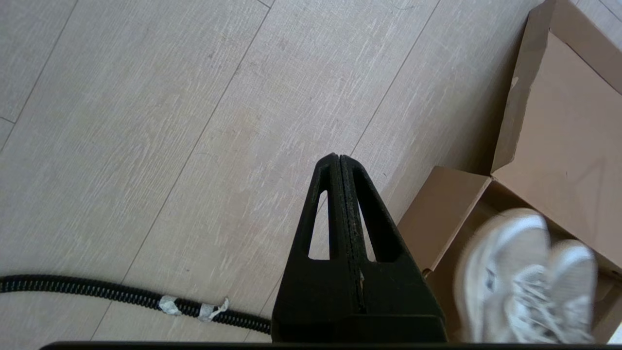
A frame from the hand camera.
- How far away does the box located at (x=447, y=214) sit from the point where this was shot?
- 42.0 centimetres
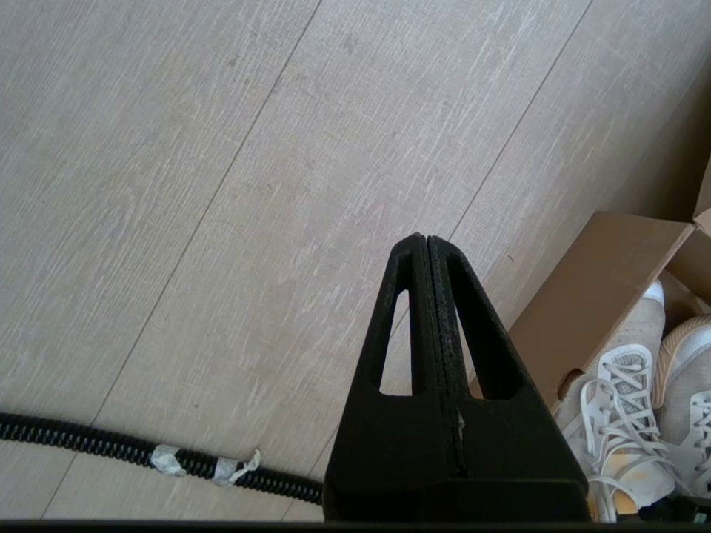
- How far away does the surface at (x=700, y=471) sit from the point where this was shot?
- 42.6 centimetres
